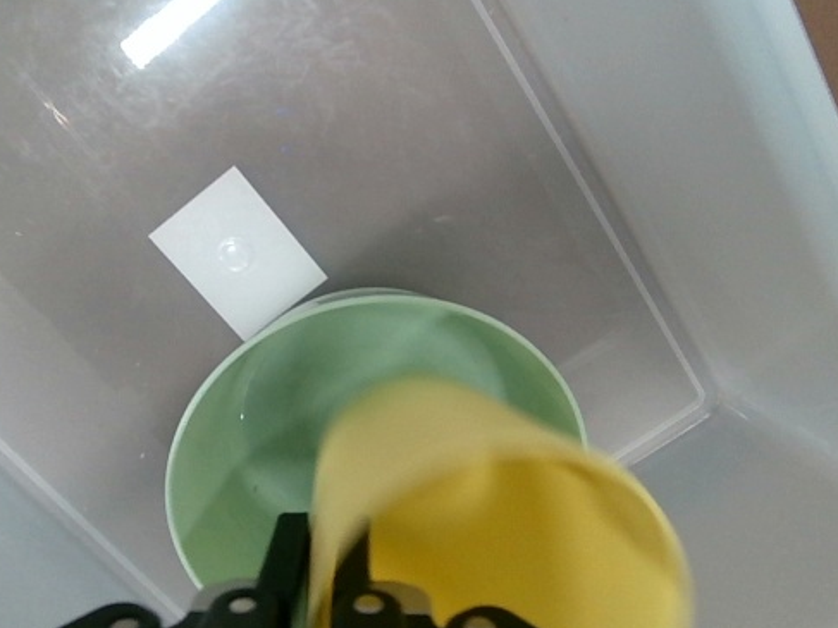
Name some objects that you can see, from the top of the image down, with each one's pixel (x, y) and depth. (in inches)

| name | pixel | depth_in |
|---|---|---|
| white square paper | [226, 241] | 8.2 |
| green bowl | [245, 449] | 8.3 |

